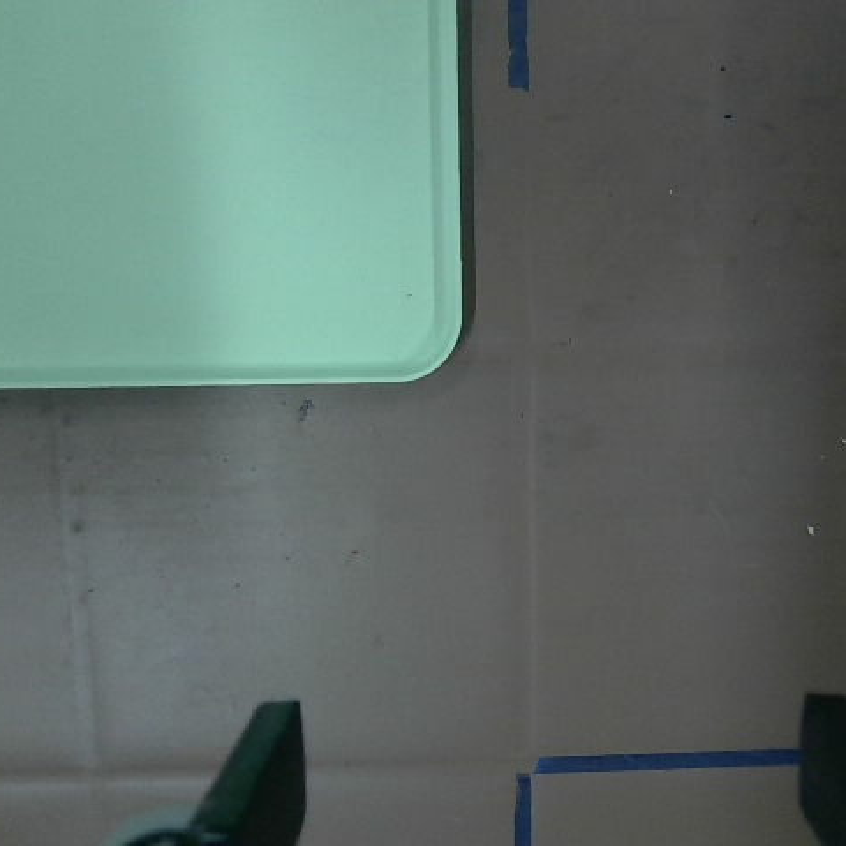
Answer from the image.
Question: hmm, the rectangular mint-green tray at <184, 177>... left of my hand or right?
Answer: left

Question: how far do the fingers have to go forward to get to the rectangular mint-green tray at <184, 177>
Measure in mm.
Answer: 275

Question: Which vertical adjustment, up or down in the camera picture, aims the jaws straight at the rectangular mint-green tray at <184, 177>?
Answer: up

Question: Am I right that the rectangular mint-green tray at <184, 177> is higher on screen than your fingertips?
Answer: yes

